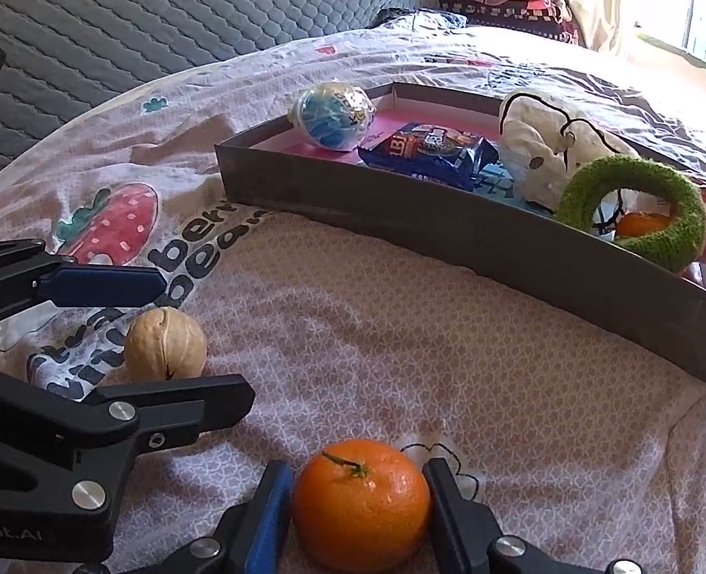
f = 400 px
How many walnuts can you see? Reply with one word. One
Find the depth of the tangerine at column 362, row 506. Give it in centimeters. Return JSON. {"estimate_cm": 8.3}
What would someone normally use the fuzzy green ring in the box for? Tying up hair
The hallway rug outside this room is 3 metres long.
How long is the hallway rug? The hallway rug is 3 metres long.
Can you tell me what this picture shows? Black gripper jaws hold an orange citrus fruit and reach around a walnut on a patterned bed sheet, with a shallow box of assorted items behind them.
